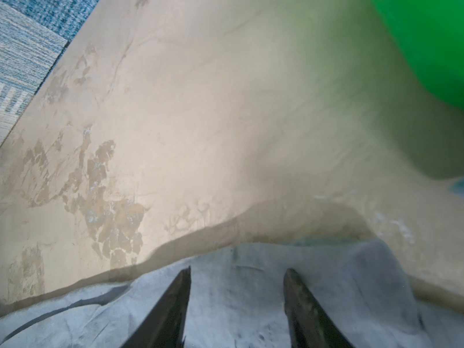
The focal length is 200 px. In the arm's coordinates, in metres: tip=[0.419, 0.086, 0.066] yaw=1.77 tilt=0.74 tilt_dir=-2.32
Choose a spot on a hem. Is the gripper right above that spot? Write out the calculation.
Hem: pixel (263, 304)
Where the gripper would land: (263, 259)
Offset right in the image ≈ -0.001 m
Offset up in the image ≈ -0.026 m
Image right, in the arm's axes = (cos(yaw), sin(yaw)) = (cos(1.77), sin(1.77)) = (-0.198, 0.980)
Image up, in the arm's axes = (-sin(yaw), cos(yaw)) = (-0.980, -0.198)
Move = offset right × image right + offset up × image up = -0.001 × (-0.198, 0.980) + (-0.026) × (-0.980, -0.198) = (0.026, 0.004) m
Goal = tip + move = (0.419, 0.086) + (0.026, 0.004) = (0.445, 0.090) m
Distance to move = √(0.026² + 0.004²) = 0.026 m
Lined up (within 0.02 m)? 0.026 ≥ 0.02, so no
